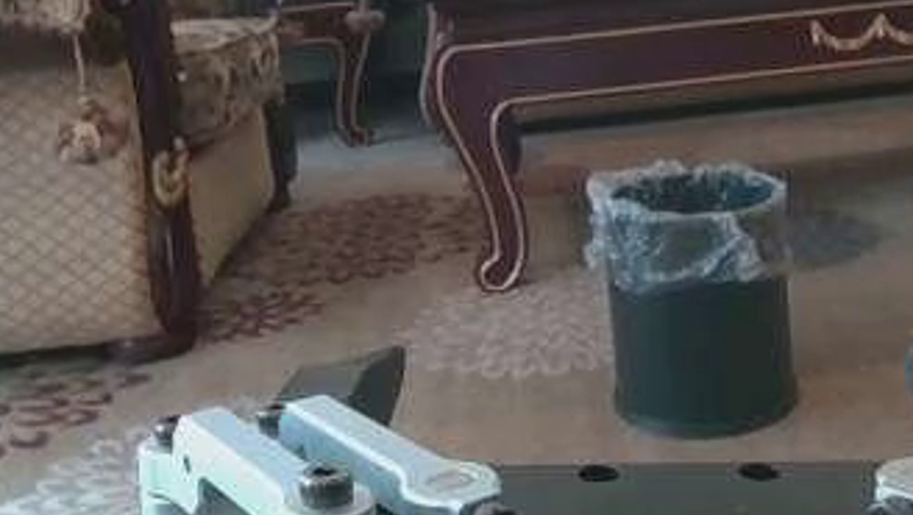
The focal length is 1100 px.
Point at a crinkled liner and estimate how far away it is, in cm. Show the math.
Position in the image: (677, 226)
Edge pixels: (590, 230), (785, 222)
Apparent size = √((785 − 590)² + (230 − 222)²) = 195 px
Physical size ≈ 22.3 cm
Depth = focal length × physical size / apparent size = 1100 × 22.3 / 195 = 125.8 cm
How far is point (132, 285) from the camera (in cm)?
157.2
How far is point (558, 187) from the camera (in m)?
2.44
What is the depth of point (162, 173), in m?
1.62
